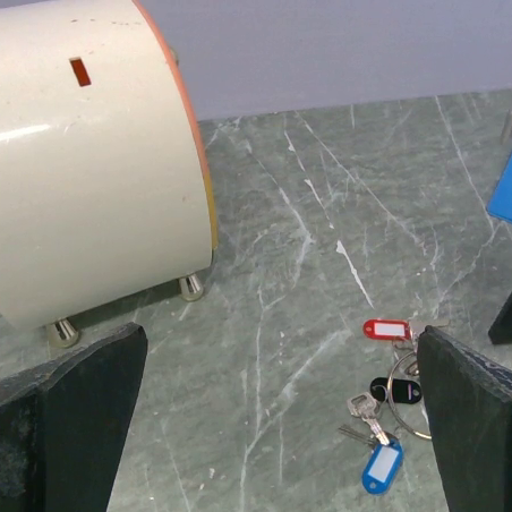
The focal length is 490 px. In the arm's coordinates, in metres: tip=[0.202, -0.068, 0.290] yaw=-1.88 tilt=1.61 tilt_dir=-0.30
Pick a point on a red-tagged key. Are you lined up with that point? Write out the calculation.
Red-tagged key: pixel (382, 329)
Going straight down, the gripper lands: below the picture
Offset right in the picture: about 0.112 m
Offset up in the picture: about 0.201 m
Picture right, in the arm's axes = (cos(yaw), sin(yaw)) = (cos(-1.88), sin(-1.88)) = (-0.304, -0.953)
Picture up, in the arm's axes = (-sin(yaw), cos(yaw)) = (0.953, -0.304)
Move = offset right * picture right + offset up * picture up = 0.112 * (-0.304, -0.953) + 0.201 * (0.953, -0.304) = (0.158, -0.168) m
Goal = tip + move = (0.202, -0.068) + (0.158, -0.168) = (0.360, -0.236) m
Distance to move = sqrt(0.158^2 + (-0.168)^2) = 0.231 m
Lined up (within 0.02 m)? 0.231 >= 0.02, so no
